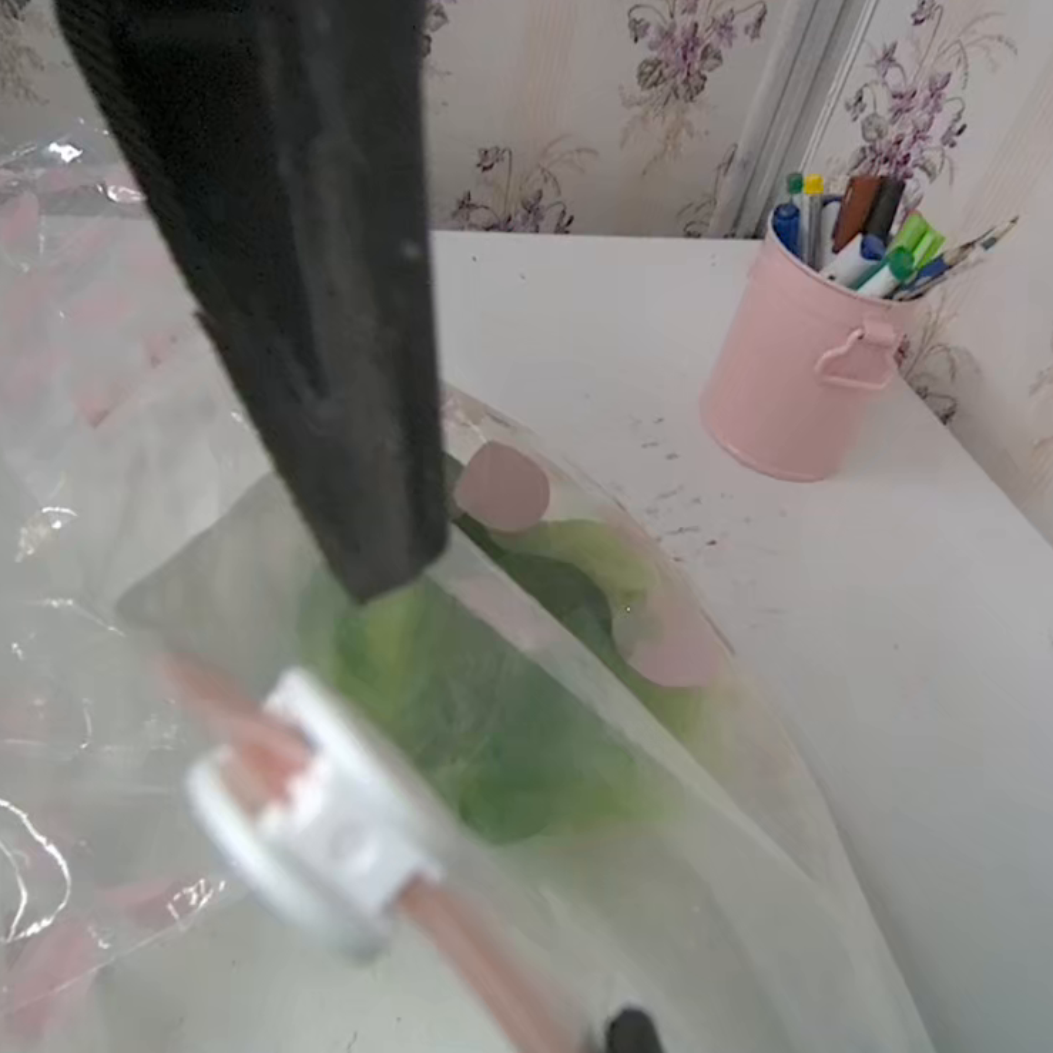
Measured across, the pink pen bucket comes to 8 cm.
